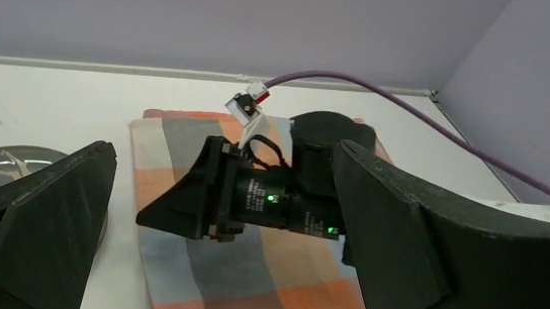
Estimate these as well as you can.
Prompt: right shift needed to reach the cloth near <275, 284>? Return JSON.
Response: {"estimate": true}

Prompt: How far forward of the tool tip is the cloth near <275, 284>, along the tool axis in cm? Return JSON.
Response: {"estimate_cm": 5.2}

